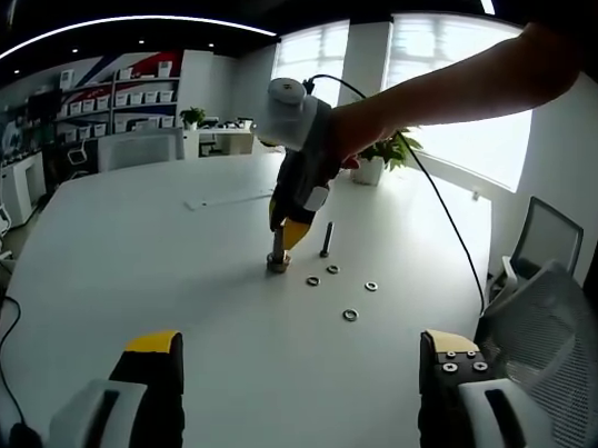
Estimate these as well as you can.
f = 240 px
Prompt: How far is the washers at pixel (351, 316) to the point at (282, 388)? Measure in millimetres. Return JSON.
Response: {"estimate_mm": 136}

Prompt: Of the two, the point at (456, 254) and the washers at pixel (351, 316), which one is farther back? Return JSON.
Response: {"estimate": "point at (456, 254)"}

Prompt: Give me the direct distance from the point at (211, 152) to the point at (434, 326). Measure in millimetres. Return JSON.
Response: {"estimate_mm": 3669}

